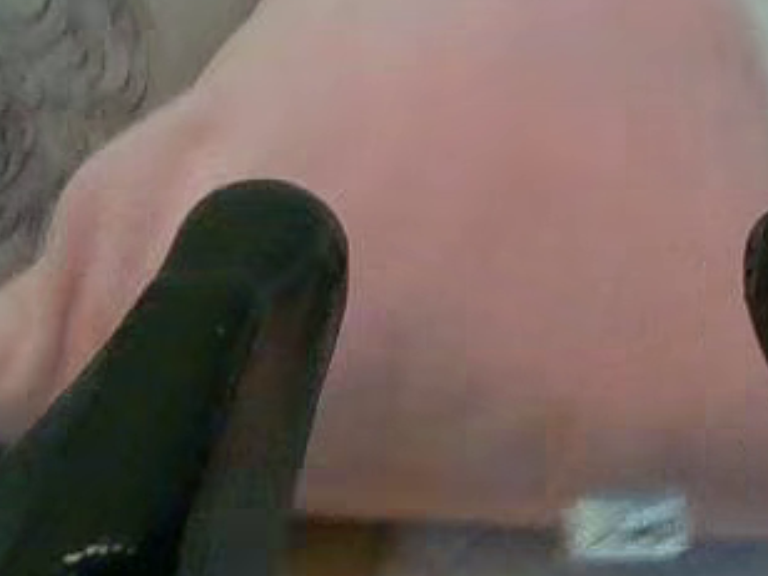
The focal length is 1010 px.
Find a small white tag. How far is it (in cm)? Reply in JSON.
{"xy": [612, 529], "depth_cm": 24.4}
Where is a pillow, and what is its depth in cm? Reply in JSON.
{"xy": [512, 81], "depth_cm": 32.1}
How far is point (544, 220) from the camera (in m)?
0.279
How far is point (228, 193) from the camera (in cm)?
10.5
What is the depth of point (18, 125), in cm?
33.1
